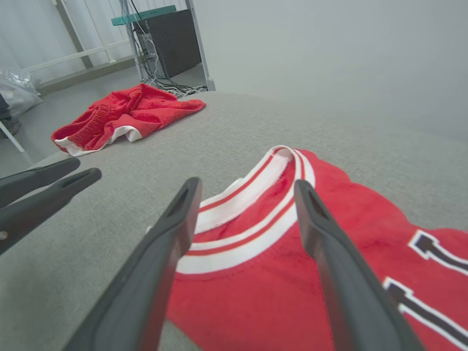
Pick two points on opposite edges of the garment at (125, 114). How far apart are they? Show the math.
Actual size ≈ 21.3 cm
Edge pixels: (53, 141), (175, 97)
Size in pixels = sqrt((175 - 53)^2 + (141 - 97)^2) = 130 px
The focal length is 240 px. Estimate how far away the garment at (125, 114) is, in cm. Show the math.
Distance = focal length * actual size / size in pixels = 240 * 21.3 / 130 = 39.3 cm
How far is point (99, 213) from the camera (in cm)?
25.7
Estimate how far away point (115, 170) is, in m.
0.32
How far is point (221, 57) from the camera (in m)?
0.95
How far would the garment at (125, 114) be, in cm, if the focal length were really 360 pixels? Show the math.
Distance = focal length * actual size / size in pixels = 360 * 21.3 / 130 = 59.0 cm
